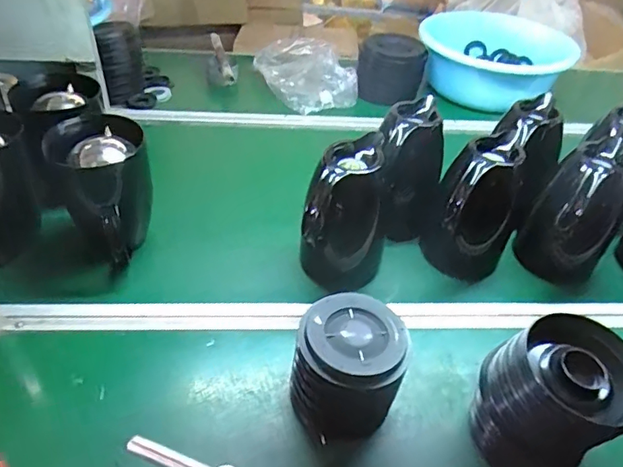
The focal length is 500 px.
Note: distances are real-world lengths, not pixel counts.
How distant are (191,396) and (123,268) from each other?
0.241 metres

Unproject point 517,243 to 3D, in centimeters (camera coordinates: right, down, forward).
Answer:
(33.9, 1.7, 82.1)

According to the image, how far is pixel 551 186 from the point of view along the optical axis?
30.11 inches

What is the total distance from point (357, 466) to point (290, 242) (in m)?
0.360

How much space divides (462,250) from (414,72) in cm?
60.0

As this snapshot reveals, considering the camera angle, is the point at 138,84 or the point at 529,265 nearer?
the point at 529,265

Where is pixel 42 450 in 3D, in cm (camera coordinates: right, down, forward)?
(-29.7, 23.9, 55.1)

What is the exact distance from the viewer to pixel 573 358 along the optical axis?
503 millimetres

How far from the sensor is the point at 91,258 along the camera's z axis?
74.2 cm

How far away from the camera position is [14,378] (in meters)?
0.604

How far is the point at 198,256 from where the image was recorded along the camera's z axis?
785 mm

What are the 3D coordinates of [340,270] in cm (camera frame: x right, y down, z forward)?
(4.4, 5.6, 76.2)

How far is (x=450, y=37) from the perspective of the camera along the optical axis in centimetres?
132.6

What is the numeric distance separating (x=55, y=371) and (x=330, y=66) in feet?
2.811

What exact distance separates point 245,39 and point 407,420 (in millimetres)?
1517

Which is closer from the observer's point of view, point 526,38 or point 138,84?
point 138,84

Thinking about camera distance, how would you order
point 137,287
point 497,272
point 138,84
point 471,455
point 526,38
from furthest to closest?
point 526,38 → point 138,84 → point 497,272 → point 137,287 → point 471,455

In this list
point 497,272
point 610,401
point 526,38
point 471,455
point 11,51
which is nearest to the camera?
point 610,401

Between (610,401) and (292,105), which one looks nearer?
(610,401)

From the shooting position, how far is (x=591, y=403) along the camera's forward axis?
486 millimetres

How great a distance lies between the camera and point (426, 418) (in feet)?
1.982

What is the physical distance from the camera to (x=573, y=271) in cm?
79.5

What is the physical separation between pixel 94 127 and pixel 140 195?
0.115 metres
